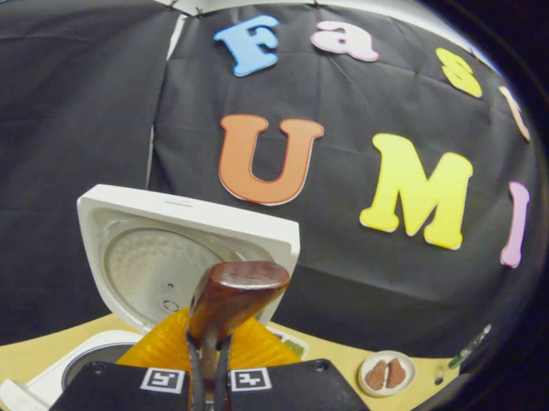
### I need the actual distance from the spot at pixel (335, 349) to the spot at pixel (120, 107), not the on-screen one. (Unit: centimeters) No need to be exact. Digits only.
110

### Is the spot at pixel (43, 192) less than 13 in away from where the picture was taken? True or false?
false

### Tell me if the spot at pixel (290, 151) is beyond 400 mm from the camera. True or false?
true

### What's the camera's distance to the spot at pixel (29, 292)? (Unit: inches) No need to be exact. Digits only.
18

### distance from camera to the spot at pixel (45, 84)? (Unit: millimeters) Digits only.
421

